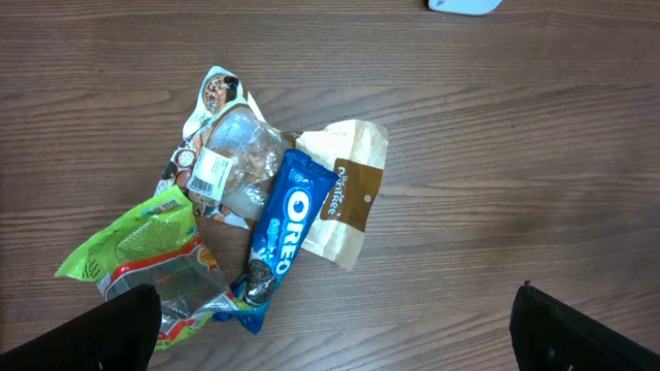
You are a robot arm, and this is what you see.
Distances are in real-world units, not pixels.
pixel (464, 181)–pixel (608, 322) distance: 275 mm
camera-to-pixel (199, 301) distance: 297 mm
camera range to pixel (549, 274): 429 mm
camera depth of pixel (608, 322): 439 mm
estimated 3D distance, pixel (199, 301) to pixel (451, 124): 345 mm
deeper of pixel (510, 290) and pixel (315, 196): pixel (510, 290)
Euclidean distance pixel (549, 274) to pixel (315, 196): 332 mm
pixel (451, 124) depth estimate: 418 mm
